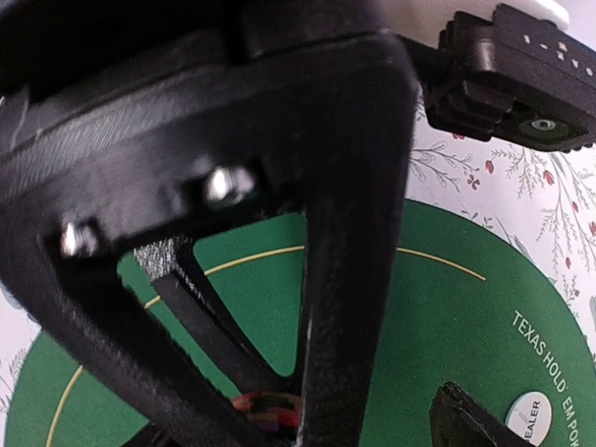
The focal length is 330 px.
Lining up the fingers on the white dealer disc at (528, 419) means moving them 15.2 cm right and 11.1 cm down.
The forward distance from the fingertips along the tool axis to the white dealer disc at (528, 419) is 4.4 cm.
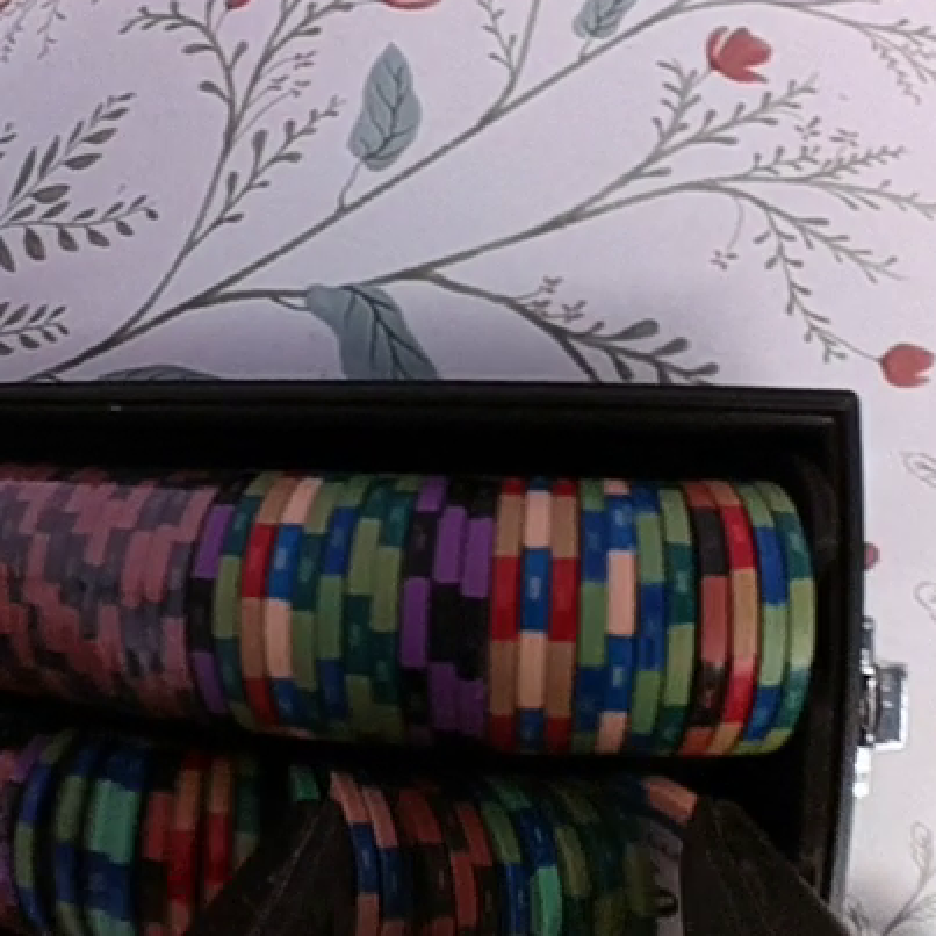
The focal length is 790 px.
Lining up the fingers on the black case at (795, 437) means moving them 3.9 cm right and 4.1 cm up.
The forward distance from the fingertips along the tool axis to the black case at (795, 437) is 3.4 cm.
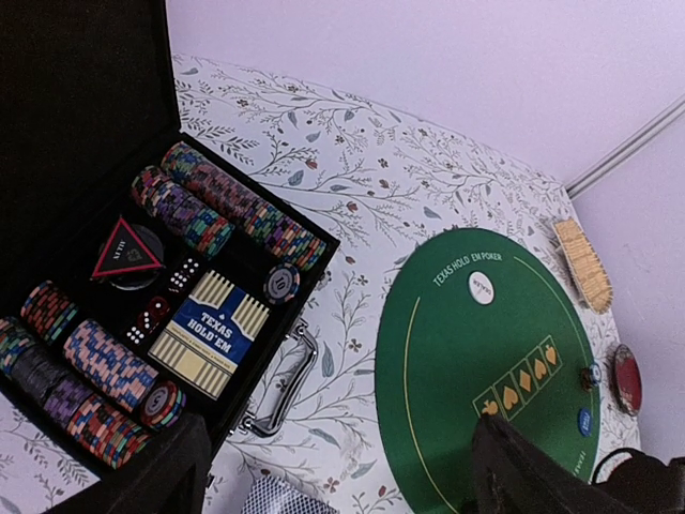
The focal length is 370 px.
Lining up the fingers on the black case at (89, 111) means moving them 20.3 cm left and 8.9 cm up.
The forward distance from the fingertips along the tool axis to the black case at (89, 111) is 19.5 cm.
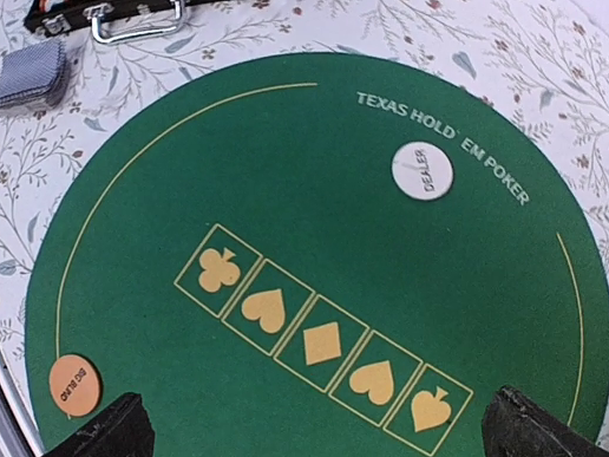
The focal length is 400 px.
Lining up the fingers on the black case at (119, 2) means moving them 19.8 cm left and 13.6 cm up.
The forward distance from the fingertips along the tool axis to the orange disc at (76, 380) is 11.2 cm.
